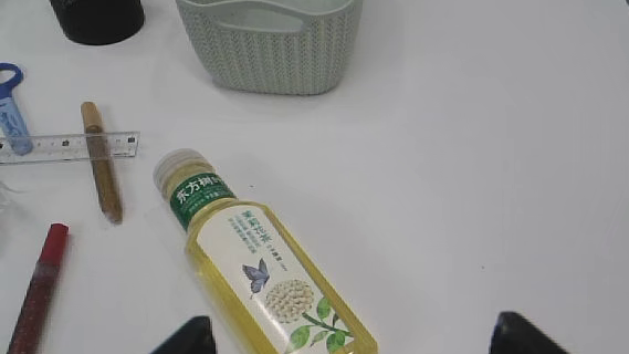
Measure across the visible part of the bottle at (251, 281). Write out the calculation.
Actual size: about 5.8 cm
Endpoints: (219, 307), (297, 246)
Apparent size = sqrt((297 - 219)^2 + (307 - 246)^2) = 99 px
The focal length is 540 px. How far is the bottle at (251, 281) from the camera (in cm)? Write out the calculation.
Distance from the camera = focal length * actual size / apparent size = 540 * 5.8 / 99 = 31.6 cm
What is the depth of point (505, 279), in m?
0.389
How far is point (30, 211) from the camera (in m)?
0.411
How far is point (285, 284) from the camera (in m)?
0.312
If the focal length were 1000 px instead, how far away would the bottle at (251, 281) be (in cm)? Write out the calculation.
Distance from the camera = focal length * actual size / apparent size = 1000 * 5.8 / 99 = 58.6 cm
